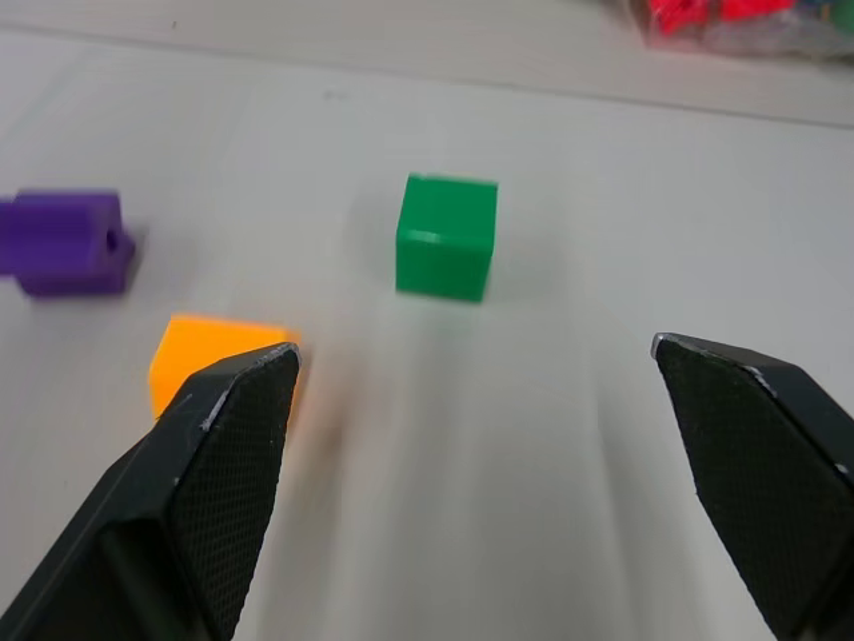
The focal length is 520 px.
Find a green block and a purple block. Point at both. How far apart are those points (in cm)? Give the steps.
Green block: at (446, 227), depth ~ 15.2 cm
Purple block: at (67, 246), depth ~ 14.7 cm
Difference in the image plane ~ 10.8 cm
Depth difference = 15.2 - 14.7 = 0.5 cm
Distance = sqrt(difference in the image plane**2 + depth difference**2) = sqrt(10.8**2 + 0.5**2) = 10.8 cm
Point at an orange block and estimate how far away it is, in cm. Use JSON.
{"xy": [196, 341], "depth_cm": 12.6}
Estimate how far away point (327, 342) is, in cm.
15.4
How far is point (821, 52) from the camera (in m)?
0.274
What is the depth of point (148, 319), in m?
0.154
